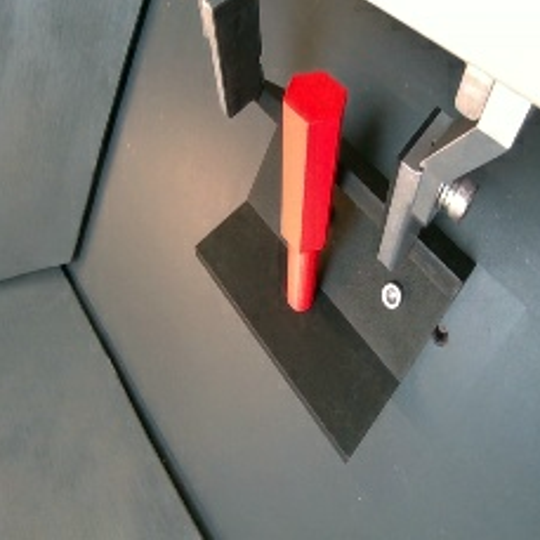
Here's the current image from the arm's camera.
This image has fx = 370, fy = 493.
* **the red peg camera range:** 0.12 metres
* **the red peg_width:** 0.02 metres
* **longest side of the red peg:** 0.09 metres
